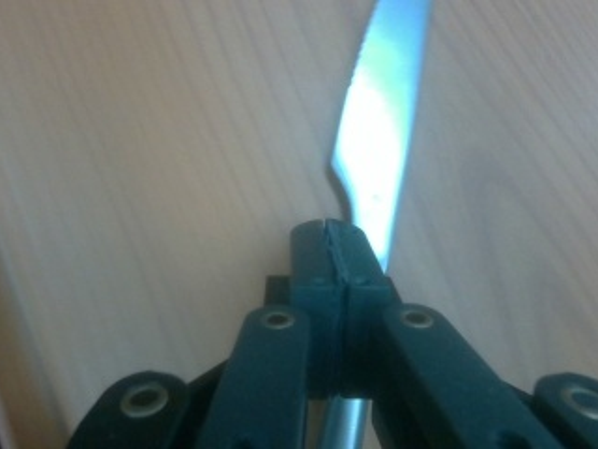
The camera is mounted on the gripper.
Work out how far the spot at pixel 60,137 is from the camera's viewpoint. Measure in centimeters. About 11.7 cm from the camera.
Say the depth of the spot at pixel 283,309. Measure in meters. Maybe 0.072 m.
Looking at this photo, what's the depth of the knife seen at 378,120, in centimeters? Maybe 12.6 cm.
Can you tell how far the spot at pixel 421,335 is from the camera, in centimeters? I'd estimate 6.6 cm.
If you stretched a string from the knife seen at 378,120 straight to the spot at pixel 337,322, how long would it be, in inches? About 2.9 in apart.
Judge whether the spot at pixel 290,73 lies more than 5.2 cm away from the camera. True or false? true
